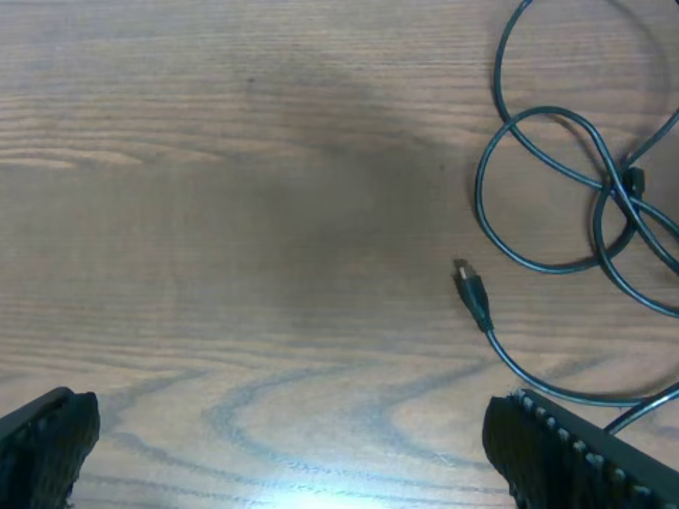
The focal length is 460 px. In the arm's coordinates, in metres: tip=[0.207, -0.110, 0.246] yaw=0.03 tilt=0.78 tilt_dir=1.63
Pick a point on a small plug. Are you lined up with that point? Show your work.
Small plug: at (468, 282)
Going straight down, the gripper lands at: (303, 411)
Offset right in the image ≈ 0.127 m
Offset up in the image ≈ 0.095 m
Image right, in the arm's axes = (cos(yaw), sin(yaw)) = (cos(0.03), sin(0.03)) = (1.000, 0.030)
Image up, in the arm's axes = (-sin(yaw), cos(yaw)) = (-0.030, 1.000)
Move = offset right × image right + offset up × image up = 0.127 × (1.000, 0.030) + 0.095 × (-0.030, 1.000) = (0.124, 0.099) m
New position = tip + move = (0.207, -0.110) + (0.124, 0.099) = (0.331, -0.011) m
Distance to move = √(0.124² + 0.099²) = 0.159 m
Lined up (within 0.02 m)? 0.159 ≥ 0.02, so no
